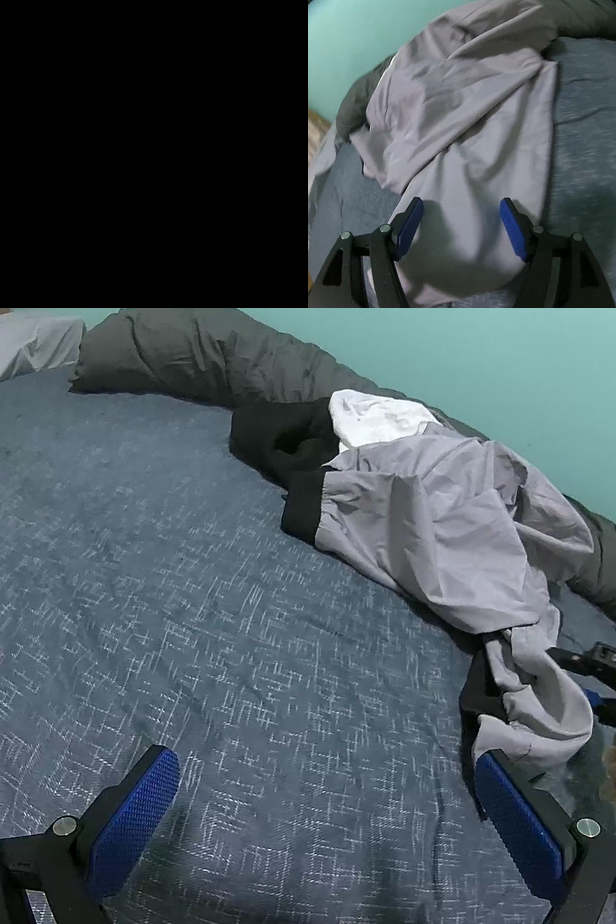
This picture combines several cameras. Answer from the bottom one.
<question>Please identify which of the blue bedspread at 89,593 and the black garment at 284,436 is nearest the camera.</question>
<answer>blue bedspread</answer>
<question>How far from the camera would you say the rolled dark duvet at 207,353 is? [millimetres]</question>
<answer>536</answer>
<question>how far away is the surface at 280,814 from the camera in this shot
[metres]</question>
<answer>0.168</answer>
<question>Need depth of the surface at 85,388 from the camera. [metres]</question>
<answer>0.517</answer>
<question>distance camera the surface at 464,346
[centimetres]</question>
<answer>74.3</answer>
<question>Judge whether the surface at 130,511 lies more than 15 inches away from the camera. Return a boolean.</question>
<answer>false</answer>
